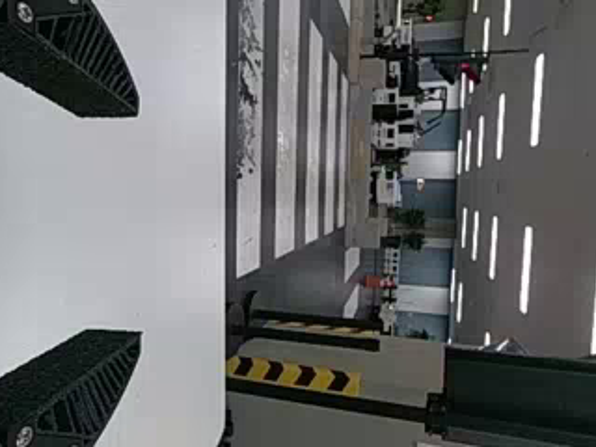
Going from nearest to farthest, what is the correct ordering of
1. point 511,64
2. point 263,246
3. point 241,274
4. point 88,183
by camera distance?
point 88,183
point 241,274
point 263,246
point 511,64

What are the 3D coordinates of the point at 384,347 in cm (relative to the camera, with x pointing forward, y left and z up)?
(271.0, -57.5, -82.7)

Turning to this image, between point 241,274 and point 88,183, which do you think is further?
point 241,274

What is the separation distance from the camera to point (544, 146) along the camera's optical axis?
211.16 inches

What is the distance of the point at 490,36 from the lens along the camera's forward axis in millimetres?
8895

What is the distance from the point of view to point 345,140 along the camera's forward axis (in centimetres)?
610.8

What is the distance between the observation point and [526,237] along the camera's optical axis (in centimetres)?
594.6

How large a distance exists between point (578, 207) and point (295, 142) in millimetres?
3027

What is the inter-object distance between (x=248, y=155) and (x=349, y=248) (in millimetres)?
4663

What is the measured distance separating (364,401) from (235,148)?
157.4 centimetres

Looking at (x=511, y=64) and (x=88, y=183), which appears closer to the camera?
(x=88, y=183)

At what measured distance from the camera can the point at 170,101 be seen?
47.3 cm

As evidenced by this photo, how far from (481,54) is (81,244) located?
6598 millimetres

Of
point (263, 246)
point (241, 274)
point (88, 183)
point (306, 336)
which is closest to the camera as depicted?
point (88, 183)

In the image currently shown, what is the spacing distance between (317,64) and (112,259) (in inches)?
168.23

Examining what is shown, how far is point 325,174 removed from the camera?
4840mm

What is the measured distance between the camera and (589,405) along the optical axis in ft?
4.291

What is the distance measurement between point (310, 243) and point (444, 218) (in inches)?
311.30

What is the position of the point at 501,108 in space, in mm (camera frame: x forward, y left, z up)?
(7698, -3857, 2174)

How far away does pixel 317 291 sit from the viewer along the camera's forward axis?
4.780m

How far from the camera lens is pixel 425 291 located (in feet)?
37.248

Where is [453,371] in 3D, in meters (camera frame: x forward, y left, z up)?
(1.442, -0.550, -0.526)

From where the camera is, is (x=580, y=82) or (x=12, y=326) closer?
(x=12, y=326)
